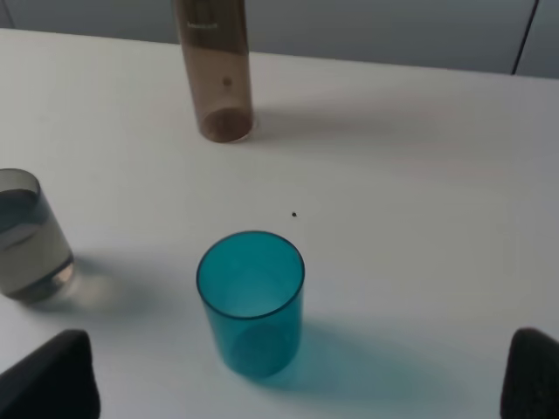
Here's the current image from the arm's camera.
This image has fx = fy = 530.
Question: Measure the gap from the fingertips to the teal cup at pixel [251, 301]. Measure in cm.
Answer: 29.8 cm

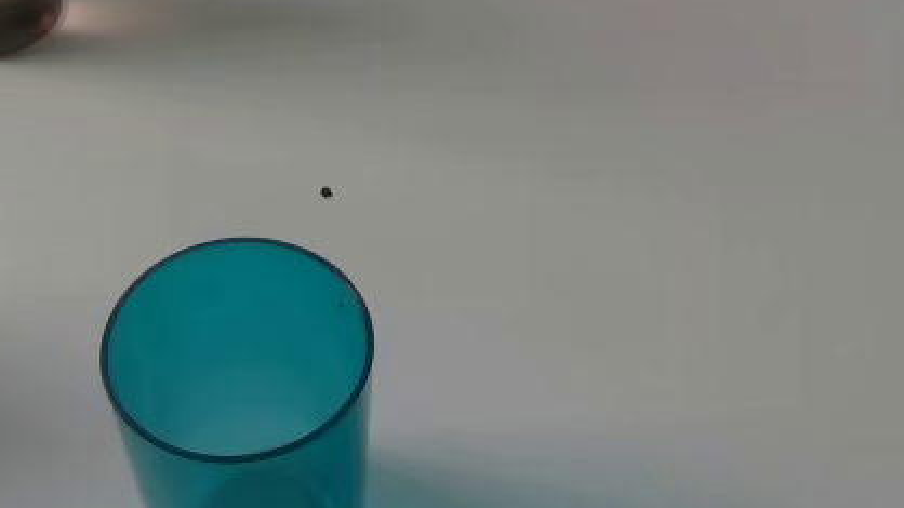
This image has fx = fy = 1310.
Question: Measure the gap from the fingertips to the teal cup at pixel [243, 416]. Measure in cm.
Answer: 29.9 cm

